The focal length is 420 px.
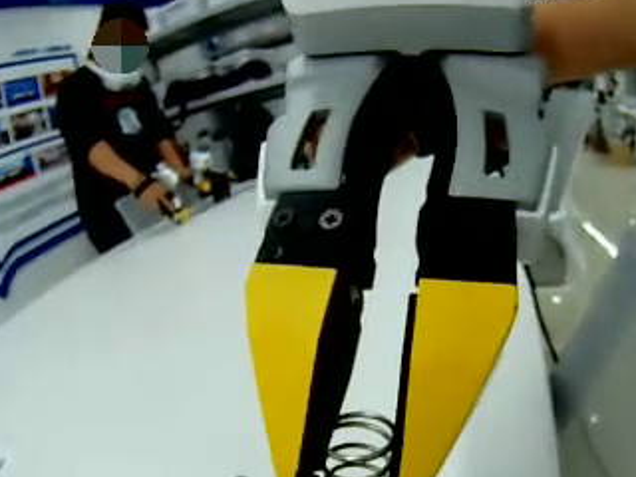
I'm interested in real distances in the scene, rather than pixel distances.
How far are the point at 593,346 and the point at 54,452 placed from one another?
1.867 feet

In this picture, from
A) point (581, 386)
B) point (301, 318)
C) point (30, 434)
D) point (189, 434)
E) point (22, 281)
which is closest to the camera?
point (301, 318)

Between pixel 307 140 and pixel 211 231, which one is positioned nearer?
pixel 307 140

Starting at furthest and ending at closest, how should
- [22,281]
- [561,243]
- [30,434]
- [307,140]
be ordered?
[22,281] > [561,243] > [30,434] > [307,140]

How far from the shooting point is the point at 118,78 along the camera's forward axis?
1.409m

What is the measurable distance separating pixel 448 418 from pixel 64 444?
19.19 inches

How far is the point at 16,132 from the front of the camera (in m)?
1.932

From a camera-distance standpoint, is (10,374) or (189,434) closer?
(189,434)

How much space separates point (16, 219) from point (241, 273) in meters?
1.955

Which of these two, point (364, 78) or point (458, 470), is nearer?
point (364, 78)

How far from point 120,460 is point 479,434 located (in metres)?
0.344

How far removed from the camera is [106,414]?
1.390 feet

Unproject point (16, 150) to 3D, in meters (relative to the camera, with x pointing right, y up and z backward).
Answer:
(-1.716, 0.593, -1.941)

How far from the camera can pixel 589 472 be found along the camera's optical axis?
23.9 cm

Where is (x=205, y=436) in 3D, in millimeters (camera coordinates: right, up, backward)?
(-112, -186, -363)

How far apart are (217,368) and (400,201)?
684 millimetres

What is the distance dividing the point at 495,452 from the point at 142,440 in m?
0.339

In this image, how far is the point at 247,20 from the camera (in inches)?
104.02

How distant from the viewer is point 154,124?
1559mm

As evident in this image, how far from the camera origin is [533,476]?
9.47 inches

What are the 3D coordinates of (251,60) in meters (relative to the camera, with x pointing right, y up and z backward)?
(-0.399, 1.070, -2.338)

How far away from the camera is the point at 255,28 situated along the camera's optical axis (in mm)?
3114

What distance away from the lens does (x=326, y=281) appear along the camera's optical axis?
86 millimetres
